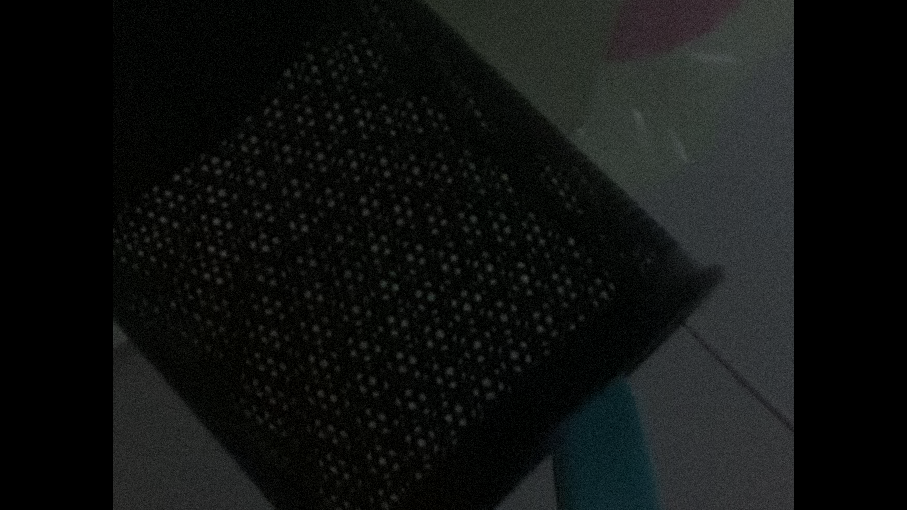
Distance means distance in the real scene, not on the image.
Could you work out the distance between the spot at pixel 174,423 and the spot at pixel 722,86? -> 215 mm
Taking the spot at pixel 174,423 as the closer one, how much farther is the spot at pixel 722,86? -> 89 mm
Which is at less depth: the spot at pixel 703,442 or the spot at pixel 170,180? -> the spot at pixel 170,180
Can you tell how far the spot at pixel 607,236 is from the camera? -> 193 mm
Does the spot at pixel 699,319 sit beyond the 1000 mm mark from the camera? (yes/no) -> no
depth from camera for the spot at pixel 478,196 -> 190 mm
